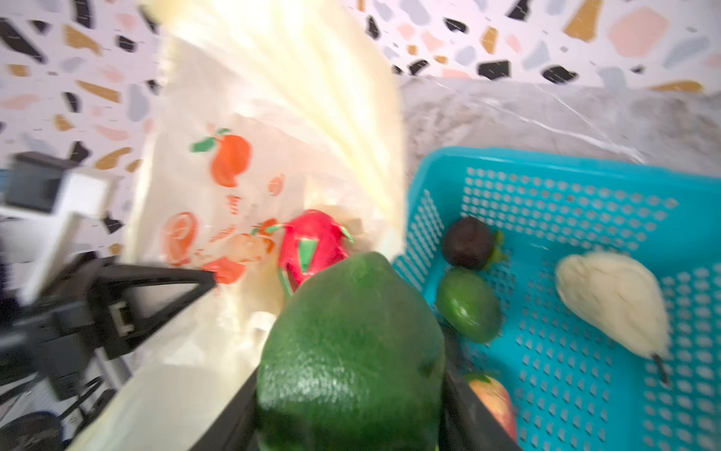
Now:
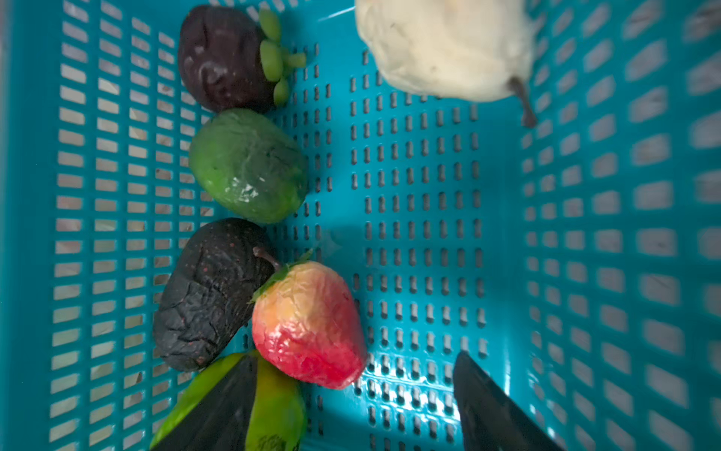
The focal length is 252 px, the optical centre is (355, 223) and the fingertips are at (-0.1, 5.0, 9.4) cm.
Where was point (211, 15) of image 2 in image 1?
[479, 226]
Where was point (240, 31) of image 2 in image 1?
[489, 236]
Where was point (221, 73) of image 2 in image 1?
[473, 253]
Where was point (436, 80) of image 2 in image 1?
[610, 330]
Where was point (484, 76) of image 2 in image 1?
[640, 345]
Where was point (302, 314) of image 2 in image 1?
[500, 411]
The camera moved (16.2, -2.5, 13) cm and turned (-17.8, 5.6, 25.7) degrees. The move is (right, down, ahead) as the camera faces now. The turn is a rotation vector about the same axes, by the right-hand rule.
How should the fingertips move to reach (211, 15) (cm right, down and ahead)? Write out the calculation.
Match in image 1: (479, 226)
Lens distortion: small
With the camera's turn undone = (479, 226) rotated by (17.8, -5.6, -25.7) degrees = (430, 97)
Disparity in x = 430 − 211 = 219 px
Pixels from centre = 430 − 355 = 75 px
Depth = (focal length × move right − pixels from centre × move ahead) / disparity = (252 × 16.2 − 75 × 13) / 219 = (4082.4 − 975) / 219 = 3107.4 / 219 = 14.2 cm
Right of the camera ≈ -8.1 cm
Down from the camera ≈ -11.0 cm
Offset = (right, down, depth) − fingertips = (-8.1, -11.0, 14.2) − (-0.1, 5.0, 9.4) = (-8.0, -16.0, 4.8) cm
Is that point where the fingertips would close? no
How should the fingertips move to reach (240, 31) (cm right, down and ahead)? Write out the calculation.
Match in image 1: (489, 236)
Lens distortion: small
With the camera's turn undone = (489, 236) rotated by (17.8, -5.6, -25.7) degrees = (442, 103)
Disparity in x = 442 − 240 = 202 px
Pixels from centre = 442 − 355 = 87 px
Depth = (focal length × move right − pixels from centre × move ahead) / disparity = (252 × 16.2 − 87 × 13) / 202 = (4082.4 − 1131) / 202 = 2951.4 / 202 = 14.6 cm
Right of the camera ≈ -6.6 cm
Down from the camera ≈ -10.4 cm
Offset = (right, down, depth) − fingertips = (-6.6, -10.4, 14.6) − (-0.1, 5.0, 9.4) = (-6.5, -15.4, 5.2) cm
Is that point where the fingertips would close? no
